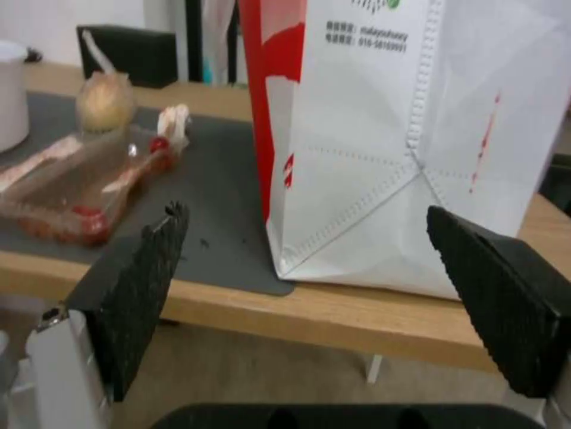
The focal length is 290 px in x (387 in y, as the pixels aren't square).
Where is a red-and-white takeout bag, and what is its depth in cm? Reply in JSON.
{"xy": [404, 143], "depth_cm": 22.5}
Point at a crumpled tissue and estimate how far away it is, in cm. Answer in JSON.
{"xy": [174, 122], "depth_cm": 46.3}
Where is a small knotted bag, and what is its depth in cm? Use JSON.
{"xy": [106, 100], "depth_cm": 46.7}
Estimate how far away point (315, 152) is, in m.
0.24
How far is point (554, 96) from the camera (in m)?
0.21
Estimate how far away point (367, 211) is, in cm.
24.5
